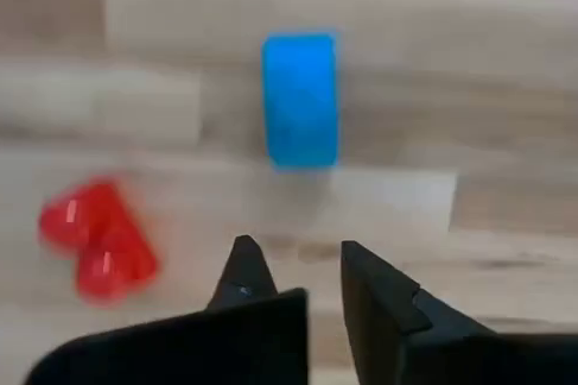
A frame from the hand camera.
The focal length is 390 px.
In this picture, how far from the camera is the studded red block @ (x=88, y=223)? It's 19.7 cm away.
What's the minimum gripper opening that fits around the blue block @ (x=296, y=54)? Somewhere near 3.2 cm.
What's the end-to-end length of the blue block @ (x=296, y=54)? Roughly 6.0 cm.
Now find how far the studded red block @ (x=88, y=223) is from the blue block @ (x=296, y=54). roughly 13.6 cm
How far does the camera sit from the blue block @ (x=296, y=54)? Its depth is about 16.8 cm.
